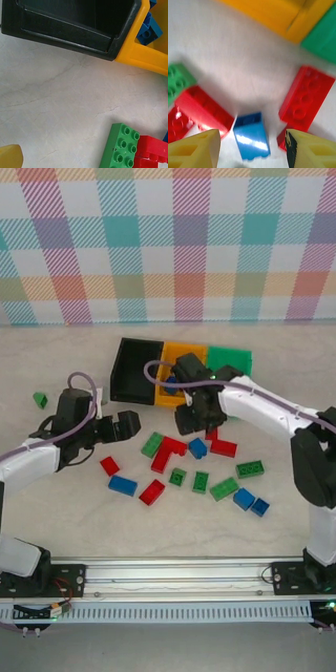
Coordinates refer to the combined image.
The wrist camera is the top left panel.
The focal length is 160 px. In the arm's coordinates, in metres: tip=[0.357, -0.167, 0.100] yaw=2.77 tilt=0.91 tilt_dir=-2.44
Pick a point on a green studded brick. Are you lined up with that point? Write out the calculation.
Green studded brick: at (119, 154)
Going straight down, the gripper lands at: (55, 150)
Offset right in the image ≈ 0.066 m
Offset up in the image ≈ -0.006 m
Image right, in the arm's axes = (cos(yaw), sin(yaw)) = (cos(2.77), sin(2.77)) = (-0.932, 0.363)
Image up, in the arm's axes = (-sin(yaw), cos(yaw)) = (-0.363, -0.932)
Move = offset right × image right + offset up × image up = 0.066 × (-0.932, 0.363) + (-0.006) × (-0.363, -0.932) = (-0.059, 0.030) m
Goal = tip + move = (0.357, -0.167) + (-0.059, 0.030) = (0.298, -0.137) m
Distance to move = √((-0.059)² + 0.030²) = 0.066 m
Lined up (within 0.02 m)? 0.066 ≥ 0.02, so no
